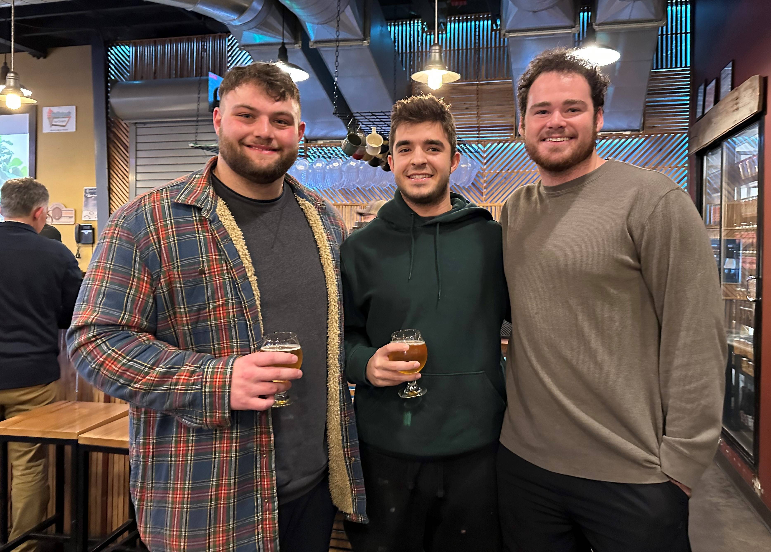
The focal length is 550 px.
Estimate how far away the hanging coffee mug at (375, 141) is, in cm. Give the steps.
Opposite edges: (375, 127), (367, 153)
Physical size ≈ 25.2 cm
Size in the image = √((375 − 367)² + (153 − 127)²) = 27 px
Distance from the camera = focal length × physical size / size in the image = 550 × 25.2 / 27 = 513.3 cm
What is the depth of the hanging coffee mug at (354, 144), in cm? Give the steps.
Opposite edges: (359, 135), (346, 154)
Physical size ≈ 20.7 cm
Size in the image = √((359 − 346)² + (154 − 135)²) = 23 px
Distance from the camera = focal length × physical size / size in the image = 550 × 20.7 / 23 = 495.0 cm
